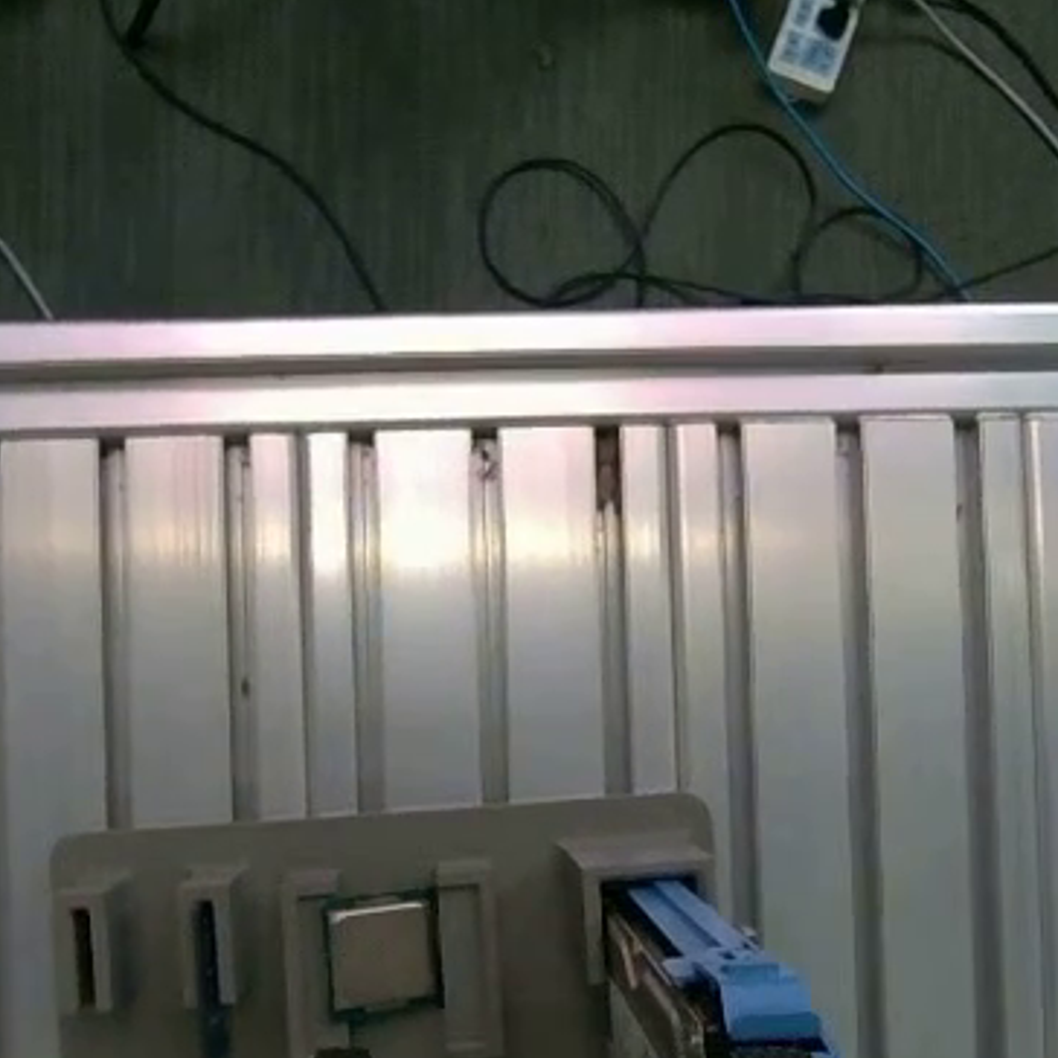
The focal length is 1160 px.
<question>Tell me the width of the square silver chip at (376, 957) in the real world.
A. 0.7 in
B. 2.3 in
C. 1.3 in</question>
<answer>C</answer>
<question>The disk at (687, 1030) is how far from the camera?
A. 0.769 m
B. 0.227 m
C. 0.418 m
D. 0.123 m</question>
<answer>B</answer>
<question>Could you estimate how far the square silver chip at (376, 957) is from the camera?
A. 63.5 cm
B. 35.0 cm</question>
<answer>B</answer>
